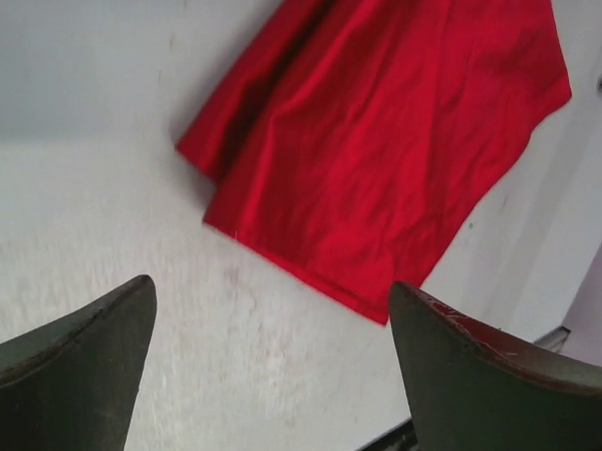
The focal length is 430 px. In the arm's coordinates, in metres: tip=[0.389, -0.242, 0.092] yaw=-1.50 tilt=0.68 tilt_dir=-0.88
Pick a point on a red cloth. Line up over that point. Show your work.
Red cloth: pixel (382, 100)
Spot straight below the gripper: (178, 209)
Offset right in the image ≈ 0.121 m
Offset up in the image ≈ 0.040 m
Image right, in the arm's axes = (cos(yaw), sin(yaw)) = (cos(-1.50), sin(-1.50)) = (0.071, -0.997)
Image up, in the arm's axes = (-sin(yaw), cos(yaw)) = (0.997, 0.071)
Move = offset right × image right + offset up × image up = 0.121 × (0.071, -0.997) + 0.040 × (0.997, 0.071) = (0.048, -0.118) m
Goal = tip + move = (0.389, -0.242) + (0.048, -0.118) = (0.437, -0.360) m
Distance to move = √(0.048² + (-0.118)²) = 0.127 m
Lined up already (within 0.02 m)? 0.127 ≥ 0.02, so no
